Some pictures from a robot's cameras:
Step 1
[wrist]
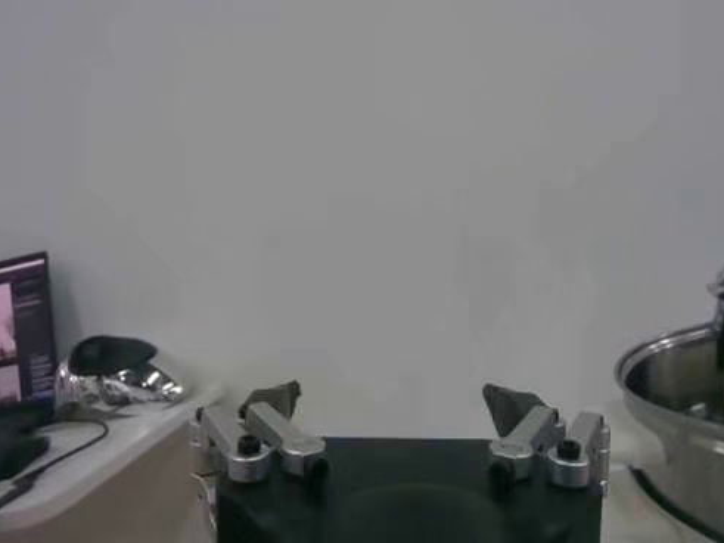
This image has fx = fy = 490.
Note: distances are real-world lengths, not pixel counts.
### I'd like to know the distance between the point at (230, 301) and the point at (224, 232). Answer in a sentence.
The point at (230, 301) and the point at (224, 232) sit about 10.6 centimeters from each other.

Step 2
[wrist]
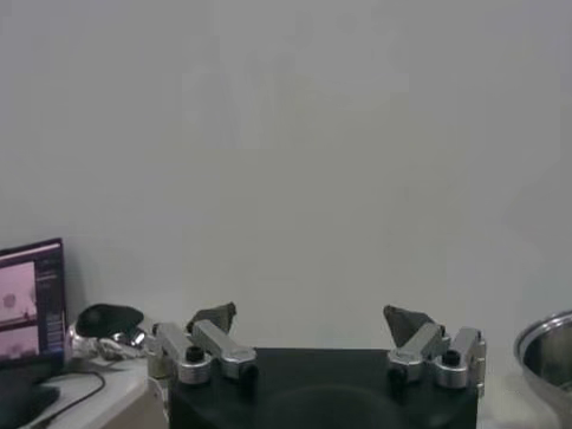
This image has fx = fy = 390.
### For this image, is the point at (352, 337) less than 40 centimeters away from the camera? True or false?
False.

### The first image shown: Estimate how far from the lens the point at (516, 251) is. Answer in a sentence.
The camera is separated from the point at (516, 251) by 66.7 centimeters.

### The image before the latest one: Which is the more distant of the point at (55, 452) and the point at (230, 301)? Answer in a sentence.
Out of the point at (55, 452) and the point at (230, 301), the one further from the camera is the point at (230, 301).

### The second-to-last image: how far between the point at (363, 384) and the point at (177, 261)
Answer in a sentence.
Measured in 3D, the distance from the point at (363, 384) to the point at (177, 261) is 34.3 centimeters.

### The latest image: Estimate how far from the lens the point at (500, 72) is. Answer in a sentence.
Along the camera's viewing axis, the point at (500, 72) is 62.9 centimeters out.

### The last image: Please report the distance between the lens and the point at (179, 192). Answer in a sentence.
The range from the camera to the point at (179, 192) is 76.6 centimeters.

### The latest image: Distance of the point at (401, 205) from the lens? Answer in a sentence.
Relative to the camera, the point at (401, 205) sits at a depth of 66.9 centimeters.

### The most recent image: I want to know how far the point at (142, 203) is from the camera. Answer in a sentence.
The point at (142, 203) appears at a camera distance of 78.4 centimeters.

